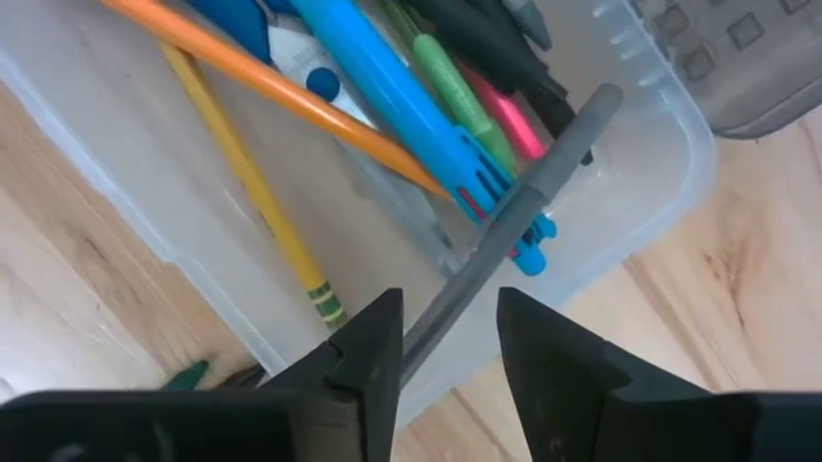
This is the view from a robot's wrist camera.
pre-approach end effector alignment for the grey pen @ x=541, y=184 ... right: 2.6 centimetres and up: 2.7 centimetres
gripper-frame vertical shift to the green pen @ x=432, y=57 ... up: 6.1 centimetres
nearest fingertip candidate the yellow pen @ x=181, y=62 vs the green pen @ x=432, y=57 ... the green pen
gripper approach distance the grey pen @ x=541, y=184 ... 2.2 centimetres
